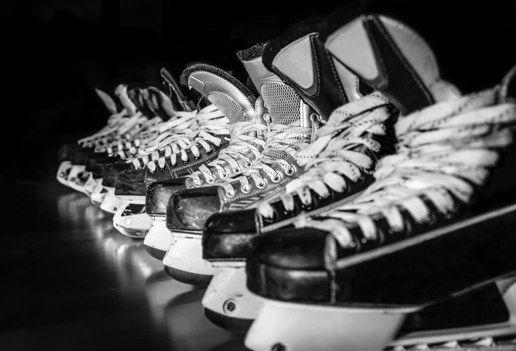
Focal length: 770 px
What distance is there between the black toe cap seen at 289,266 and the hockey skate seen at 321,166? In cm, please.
It's about 18.0 cm.

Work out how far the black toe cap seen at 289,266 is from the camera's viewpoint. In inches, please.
Roughly 24.7 in from the viewpoint.

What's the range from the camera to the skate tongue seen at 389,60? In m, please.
The camera is 0.680 m from the skate tongue seen at 389,60.

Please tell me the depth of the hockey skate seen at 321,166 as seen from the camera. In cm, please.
78.2 cm.

